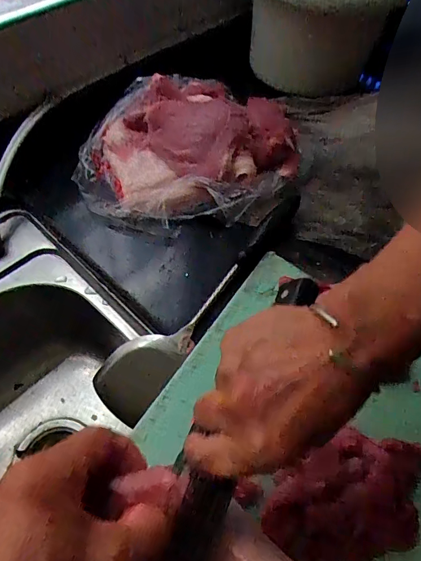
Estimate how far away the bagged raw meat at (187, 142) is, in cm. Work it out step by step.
Edge pixels: (78, 153), (299, 155)
Actual size ~ 28.5 cm
Size in pixels = sqrt((299 - 78)**2 + (155 - 153)**2) = 221 px
Focal length ~ 390 px
Depth = focal length * actual size / size in pixels = 390 * 28.5 / 221 = 50.3 cm
